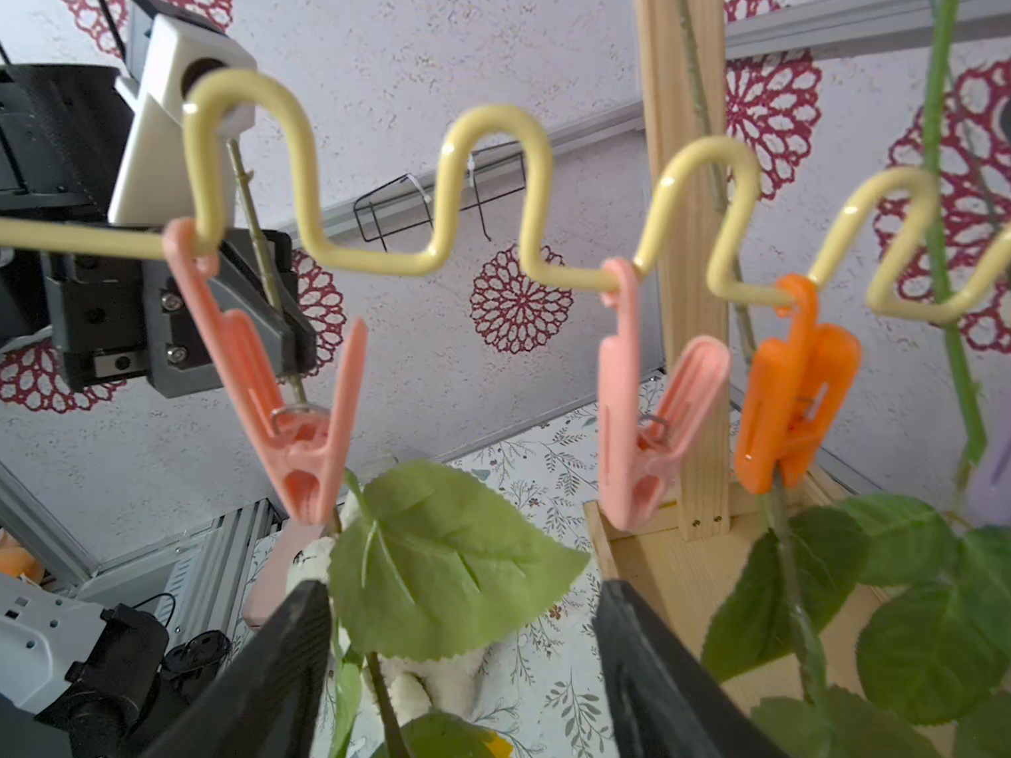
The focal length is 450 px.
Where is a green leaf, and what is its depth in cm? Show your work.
Position in the image: (447, 573)
Edges: (355, 522), (513, 631)
Apparent size = sqrt((513 - 355)^2 + (631 - 522)^2) = 192 px
True size: about 6.2 cm
Distance = focal length * true size / apparent size = 450 * 6.2 / 192 = 14.5 cm
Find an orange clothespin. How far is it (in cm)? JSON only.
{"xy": [807, 368], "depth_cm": 12.2}
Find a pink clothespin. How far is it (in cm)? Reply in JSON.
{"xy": [642, 454], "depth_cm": 12.3}
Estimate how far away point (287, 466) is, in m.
0.112
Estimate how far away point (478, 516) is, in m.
0.165
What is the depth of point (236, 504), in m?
0.741
